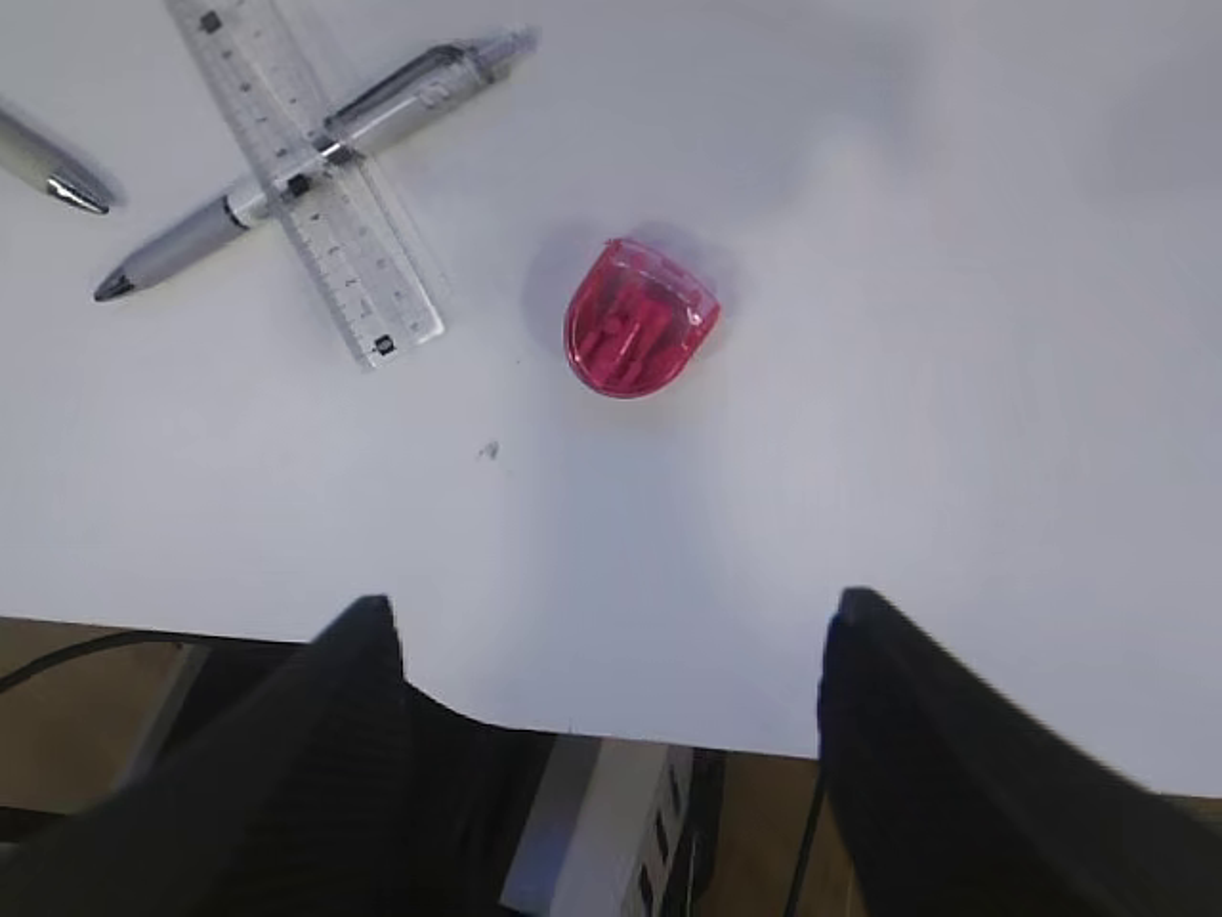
Which way does the ruler at (358,247) need to move, left or right, to be horizontally centred in the photo? right
For grasp planning: is the width of the red pencil sharpener at (638,319) less than 2.7 inches? Write 1 for yes and 0 for no. 1
hey, in this photo is the ruler at (358,247) on the left or right side of the red pencil sharpener at (638,319)? left
The grey pen at (31,157) is where the ruler at (358,247) has to end up. Which way does it move, left or right? left
To bring the grey pen at (31,157) over to the red pencil sharpener at (638,319), does the robot need to move it down or up in the image? down
